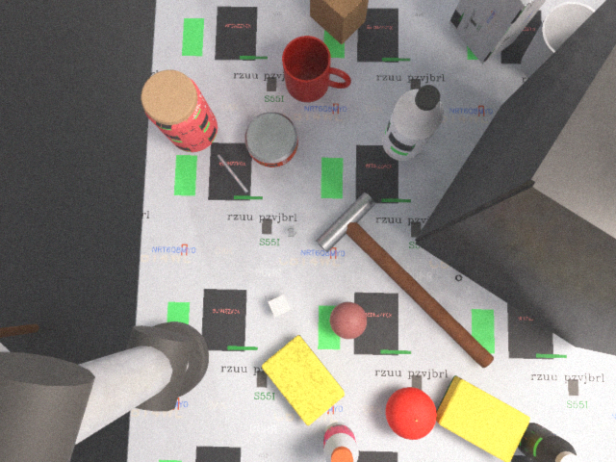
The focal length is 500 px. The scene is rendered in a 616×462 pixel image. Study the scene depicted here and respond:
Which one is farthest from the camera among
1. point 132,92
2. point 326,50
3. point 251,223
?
point 132,92

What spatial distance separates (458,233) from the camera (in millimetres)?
594

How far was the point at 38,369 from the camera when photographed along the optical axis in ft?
1.253

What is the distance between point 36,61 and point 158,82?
4.540 feet

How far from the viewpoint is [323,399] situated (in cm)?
74.7

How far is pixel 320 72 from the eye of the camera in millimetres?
835

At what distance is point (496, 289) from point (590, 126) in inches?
16.36

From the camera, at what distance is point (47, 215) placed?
170.4cm

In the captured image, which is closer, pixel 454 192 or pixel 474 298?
pixel 454 192

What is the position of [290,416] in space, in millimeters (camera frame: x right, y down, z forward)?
(-28, 289, 772)

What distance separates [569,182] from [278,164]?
0.503 meters

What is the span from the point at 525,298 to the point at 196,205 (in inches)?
20.43

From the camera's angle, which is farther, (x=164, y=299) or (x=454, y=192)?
(x=164, y=299)

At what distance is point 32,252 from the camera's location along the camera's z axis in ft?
5.541

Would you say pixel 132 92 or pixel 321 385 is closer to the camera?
pixel 321 385

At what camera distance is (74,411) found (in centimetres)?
37.2

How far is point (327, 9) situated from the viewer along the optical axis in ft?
2.555

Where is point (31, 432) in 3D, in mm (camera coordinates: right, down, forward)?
(-193, 140, 345)

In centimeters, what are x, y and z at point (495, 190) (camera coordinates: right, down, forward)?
(17.4, -3.8, 46.1)

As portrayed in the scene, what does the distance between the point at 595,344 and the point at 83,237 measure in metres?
1.546

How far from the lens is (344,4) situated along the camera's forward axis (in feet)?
2.509

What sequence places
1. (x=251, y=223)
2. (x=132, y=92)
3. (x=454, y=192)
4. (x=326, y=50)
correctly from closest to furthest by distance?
(x=454, y=192)
(x=326, y=50)
(x=251, y=223)
(x=132, y=92)

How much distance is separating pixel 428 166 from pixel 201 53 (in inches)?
16.93
